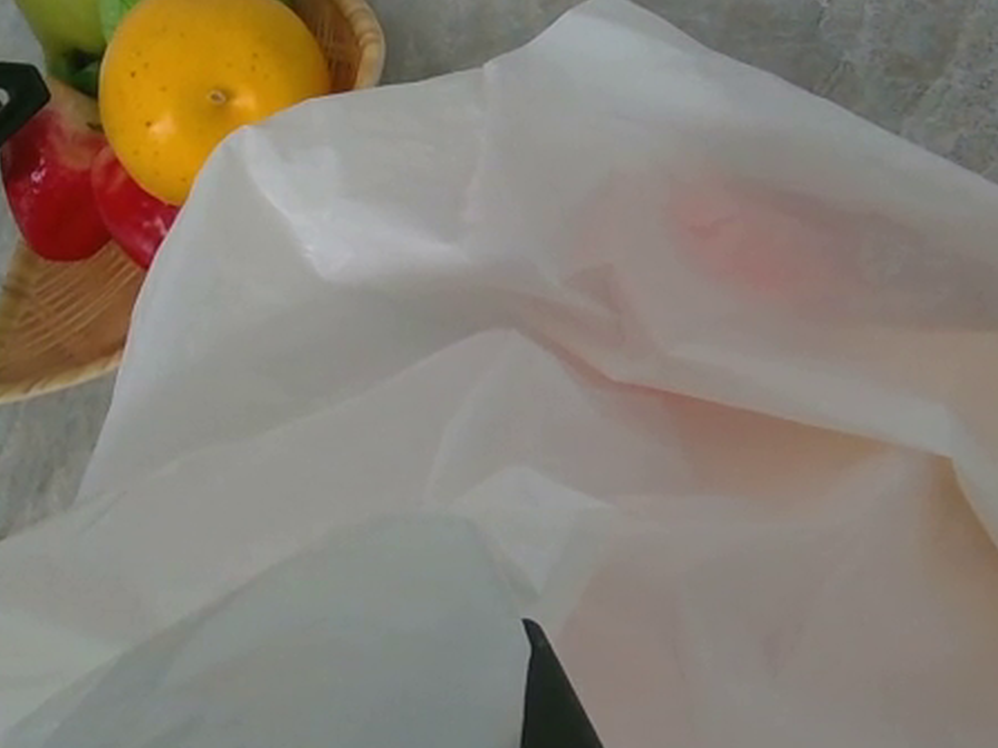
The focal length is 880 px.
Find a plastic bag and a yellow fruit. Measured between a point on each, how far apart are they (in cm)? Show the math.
Plastic bag: at (800, 416), depth ≈ 20.3 cm
Yellow fruit: at (210, 56), depth ≈ 26.8 cm
Difference in the image plane ≈ 19.0 cm
Depth difference = 26.8 - 20.3 = 6.5 cm
Straight-line distance = √(difference in the image plane² + depth difference²) = √(19.0² + 6.5²) = 20.1 cm
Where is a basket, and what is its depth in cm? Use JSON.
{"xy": [56, 327], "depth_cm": 37.7}
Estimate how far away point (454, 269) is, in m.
0.21
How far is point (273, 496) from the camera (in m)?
0.20
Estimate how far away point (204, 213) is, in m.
0.21
